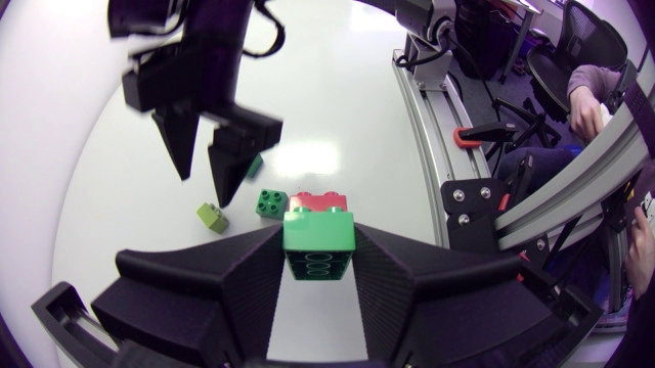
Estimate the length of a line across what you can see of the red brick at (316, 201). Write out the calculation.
Actual size ≈ 3.3 cm
Opposite edges: (289, 201), (346, 201)
Apparent size = 346 - 289 = 57 px
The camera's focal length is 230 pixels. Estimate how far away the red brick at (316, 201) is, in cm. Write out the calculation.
Depth = focal length * actual size / apparent size = 230 * 3.3 / 57 = 13.3 cm
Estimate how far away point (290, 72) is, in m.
0.427
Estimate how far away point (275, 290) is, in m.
0.085
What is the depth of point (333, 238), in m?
0.102
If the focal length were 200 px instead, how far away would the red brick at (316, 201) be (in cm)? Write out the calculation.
Depth = focal length * actual size / apparent size = 200 * 3.3 / 57 = 11.6 cm
